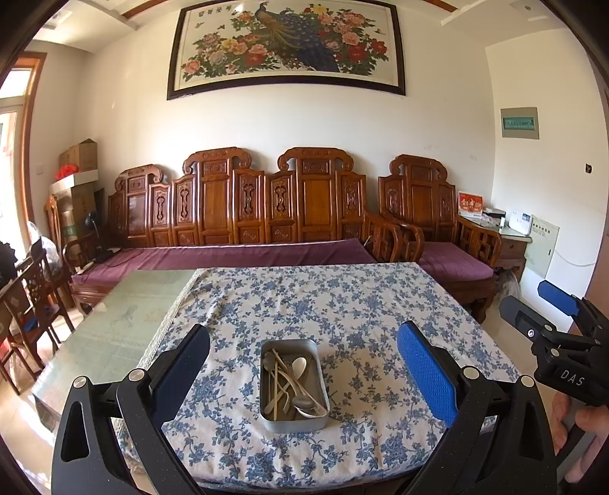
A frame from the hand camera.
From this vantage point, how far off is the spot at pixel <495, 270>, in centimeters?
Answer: 121.9 centimeters
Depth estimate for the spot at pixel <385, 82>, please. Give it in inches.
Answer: 50.4 inches
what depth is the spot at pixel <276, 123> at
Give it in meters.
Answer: 1.409 meters
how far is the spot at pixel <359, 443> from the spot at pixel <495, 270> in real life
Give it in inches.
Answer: 60.9 inches
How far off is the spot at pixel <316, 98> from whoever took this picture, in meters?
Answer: 1.351 meters
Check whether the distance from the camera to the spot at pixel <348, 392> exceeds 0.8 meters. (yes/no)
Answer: no
